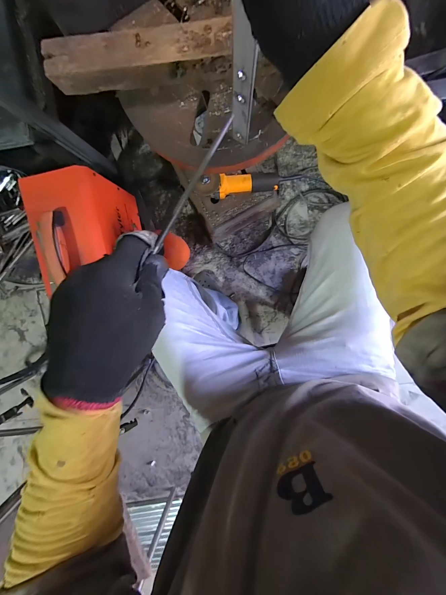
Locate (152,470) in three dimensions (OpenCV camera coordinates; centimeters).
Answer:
(-34.0, 83.8, 115.4)

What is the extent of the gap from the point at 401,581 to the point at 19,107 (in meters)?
0.897

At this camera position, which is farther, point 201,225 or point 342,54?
point 201,225

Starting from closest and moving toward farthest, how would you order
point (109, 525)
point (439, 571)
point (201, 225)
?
point (439, 571), point (109, 525), point (201, 225)

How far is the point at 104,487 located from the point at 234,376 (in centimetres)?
26.4

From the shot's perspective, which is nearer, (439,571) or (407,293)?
(439,571)

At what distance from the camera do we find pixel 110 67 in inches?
13.04

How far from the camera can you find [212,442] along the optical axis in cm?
37.7

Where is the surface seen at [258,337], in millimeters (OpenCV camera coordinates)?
(151, 166, 1001)

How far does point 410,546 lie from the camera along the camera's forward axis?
5.28 inches

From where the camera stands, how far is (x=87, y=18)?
0.331 m

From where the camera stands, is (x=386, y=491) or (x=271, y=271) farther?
(x=271, y=271)

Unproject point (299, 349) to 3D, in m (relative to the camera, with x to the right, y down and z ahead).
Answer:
(0.147, 0.100, 0.458)

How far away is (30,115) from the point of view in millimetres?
569

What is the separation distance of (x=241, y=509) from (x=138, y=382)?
976 millimetres

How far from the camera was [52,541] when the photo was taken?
21.9cm

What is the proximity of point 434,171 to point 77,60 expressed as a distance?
445mm

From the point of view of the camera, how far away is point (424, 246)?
0.599ft

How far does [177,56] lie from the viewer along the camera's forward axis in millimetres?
314

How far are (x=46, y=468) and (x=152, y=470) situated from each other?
118.5 centimetres

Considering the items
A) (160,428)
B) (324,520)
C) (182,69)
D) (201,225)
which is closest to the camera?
(324,520)

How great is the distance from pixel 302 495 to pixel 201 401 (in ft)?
0.975

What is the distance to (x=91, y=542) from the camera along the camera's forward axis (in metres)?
0.238
